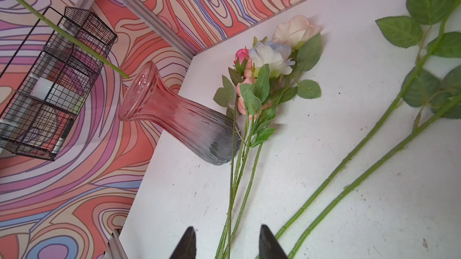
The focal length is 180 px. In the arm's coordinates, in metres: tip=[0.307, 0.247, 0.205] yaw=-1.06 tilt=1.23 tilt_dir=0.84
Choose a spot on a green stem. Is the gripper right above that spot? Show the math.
Green stem: pixel (333, 204)
Spot straight below the gripper: (331, 254)
Error right in the picture ≈ 0.020 m
Error up in the picture ≈ 0.050 m
Picture right, in the arm's axes = (cos(yaw), sin(yaw)) = (cos(-1.06), sin(-1.06)) = (0.489, -0.872)
Picture up, in the arm's axes = (-sin(yaw), cos(yaw)) = (0.872, 0.489)
Move = error right · picture right + error up · picture up = 0.020 · (0.489, -0.872) + 0.050 · (0.872, 0.489) = (0.053, 0.007) m
Goal = tip + move = (0.307, 0.247) + (0.053, 0.007) = (0.360, 0.254) m
Distance to move = √(0.053² + 0.007²) = 0.053 m
Lined up (within 0.02 m)? 0.053 ≥ 0.02, so no
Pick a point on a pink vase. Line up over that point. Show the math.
Pink vase: pixel (197, 125)
Spot straight below the gripper: (331, 254)
Error right in the picture ≈ -0.126 m
Error up in the picture ≈ 0.182 m
Picture right, in the arm's axes = (cos(yaw), sin(yaw)) = (cos(-1.06), sin(-1.06)) = (0.489, -0.872)
Picture up, in the arm's axes = (-sin(yaw), cos(yaw)) = (0.872, 0.489)
Move = error right · picture right + error up · picture up = -0.126 · (0.489, -0.872) + 0.182 · (0.872, 0.489) = (0.097, 0.199) m
Goal = tip + move = (0.307, 0.247) + (0.097, 0.199) = (0.404, 0.446) m
Distance to move = √(0.097² + 0.199²) = 0.221 m
Lined up to begin with (within 0.02 m)? 0.221 ≥ 0.02, so no
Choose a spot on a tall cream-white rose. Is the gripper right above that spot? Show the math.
Tall cream-white rose: pixel (297, 30)
Spot straight below the gripper: (331, 254)
Error right in the picture ≈ 0.067 m (measured parallel to the ground, though from here the point appears left of the landing spot)
Error up in the picture ≈ 0.321 m
Picture right, in the arm's axes = (cos(yaw), sin(yaw)) = (cos(-1.06), sin(-1.06)) = (0.489, -0.872)
Picture up, in the arm's axes = (-sin(yaw), cos(yaw)) = (0.872, 0.489)
Move = error right · picture right + error up · picture up = 0.067 · (0.489, -0.872) + 0.321 · (0.872, 0.489) = (0.313, 0.099) m
Goal = tip + move = (0.307, 0.247) + (0.313, 0.099) = (0.620, 0.346) m
Distance to move = √(0.313² + 0.099²) = 0.328 m
Lined up (within 0.02 m)? 0.328 ≥ 0.02, so no
